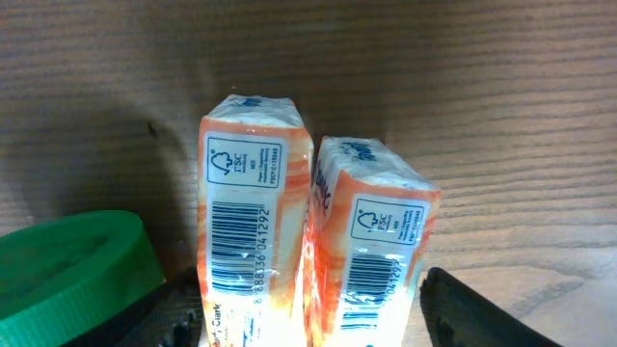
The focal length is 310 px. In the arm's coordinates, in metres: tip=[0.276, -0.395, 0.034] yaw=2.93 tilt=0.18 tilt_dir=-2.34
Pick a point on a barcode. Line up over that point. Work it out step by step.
Barcode: at (369, 288)
Where the gripper would land: (307, 284)
Error right in the picture ~ 0.014 m
Error up in the picture ~ 0.009 m
Picture right, in the arm's axes = (cos(yaw), sin(yaw)) = (cos(2.93), sin(2.93)) = (-0.978, 0.210)
Picture up, in the arm's axes = (-sin(yaw), cos(yaw)) = (-0.210, -0.978)
Move = error right * picture right + error up * picture up = 0.014 * (-0.978, 0.210) + 0.009 * (-0.210, -0.978) = (-0.016, -0.006) m
Target = tip + move = (0.276, -0.395) + (-0.016, -0.006) = (0.260, -0.401) m
Distance to move = sqrt((-0.016)**2 + (-0.006)**2) = 0.017 m
Lined up before moving (within 0.02 m)? 0.017 < 0.02, so yes
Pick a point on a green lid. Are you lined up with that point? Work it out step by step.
Green lid: at (80, 268)
Where the gripper would land: (307, 284)
Error right in the picture ~ -0.066 m
Error up in the picture ~ 0.006 m
Picture right, in the arm's axes = (cos(yaw), sin(yaw)) = (cos(2.93), sin(2.93)) = (-0.978, 0.210)
Picture up, in the arm's axes = (-sin(yaw), cos(yaw)) = (-0.210, -0.978)
Move = error right * picture right + error up * picture up = -0.066 * (-0.978, 0.210) + 0.006 * (-0.210, -0.978) = (0.063, -0.020) m
Target = tip + move = (0.276, -0.395) + (0.063, -0.020) = (0.339, -0.415) m
Distance to move = sqrt(0.063**2 + (-0.020)**2) = 0.066 m
Lined up (within 0.02 m)? 0.066 >= 0.02, so no
